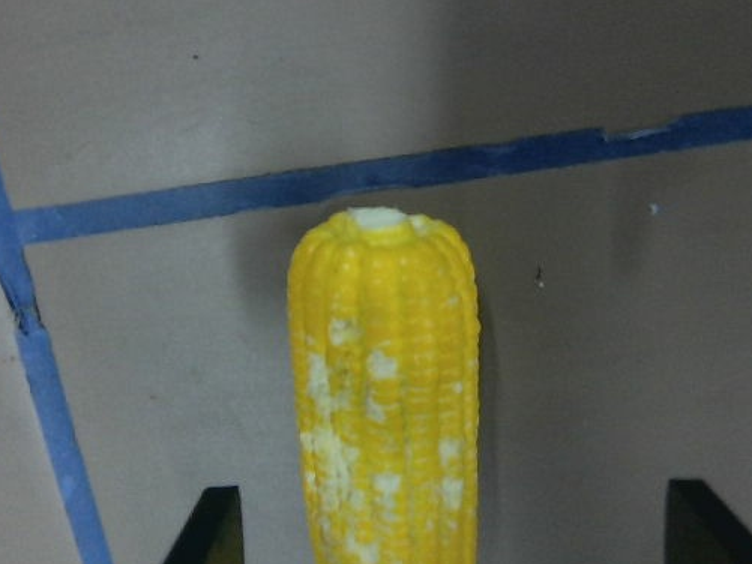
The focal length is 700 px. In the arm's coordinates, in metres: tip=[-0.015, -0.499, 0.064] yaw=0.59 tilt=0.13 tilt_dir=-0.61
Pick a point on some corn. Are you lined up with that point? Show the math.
Corn: pixel (385, 327)
Spot straight below the gripper: (442, 471)
Offset right in the image ≈ -0.014 m
Offset up in the image ≈ 0.038 m
Image right, in the arm's axes = (cos(yaw), sin(yaw)) = (cos(0.59), sin(0.59)) = (0.831, 0.556)
Image up, in the arm's axes = (-sin(yaw), cos(yaw)) = (-0.556, 0.831)
Move = offset right × image right + offset up × image up = -0.014 × (0.831, 0.556) + 0.038 × (-0.556, 0.831) = (-0.033, 0.024) m
Goal = tip + move = (-0.015, -0.499) + (-0.033, 0.024) = (-0.048, -0.475) m
Length of the move = √((-0.033)² + 0.024²) = 0.041 m
Lined up (within 0.02 m)? 0.041 ≥ 0.02, so no
